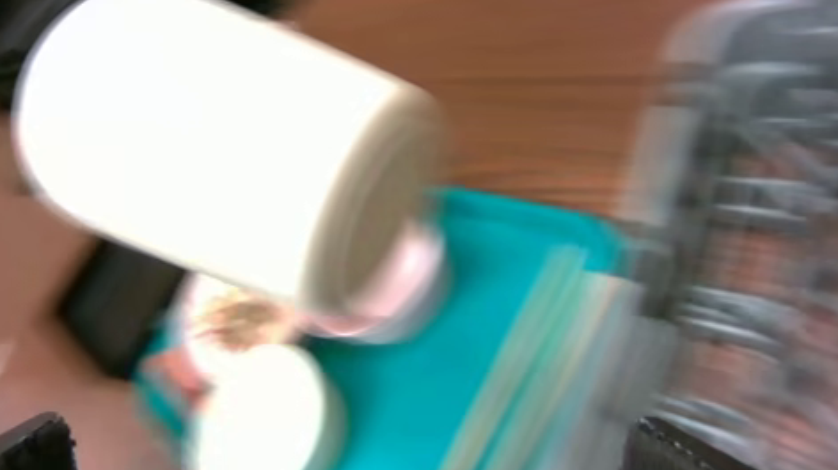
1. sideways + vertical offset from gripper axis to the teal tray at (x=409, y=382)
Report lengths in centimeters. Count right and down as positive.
4, 19
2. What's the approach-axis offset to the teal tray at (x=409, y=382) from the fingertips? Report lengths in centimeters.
26
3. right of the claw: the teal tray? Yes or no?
yes
